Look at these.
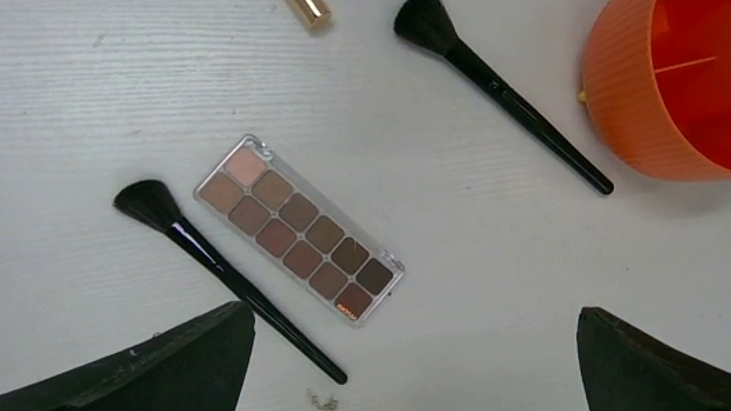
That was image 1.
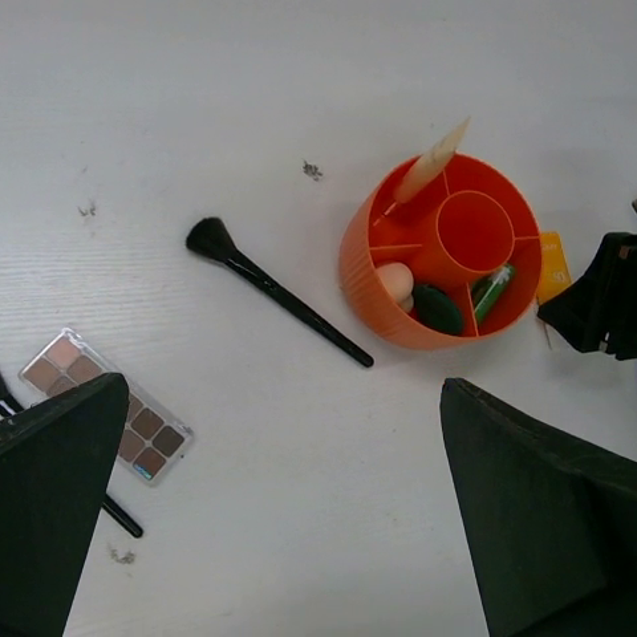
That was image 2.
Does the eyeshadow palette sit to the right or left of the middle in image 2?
left

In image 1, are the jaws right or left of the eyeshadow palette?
right

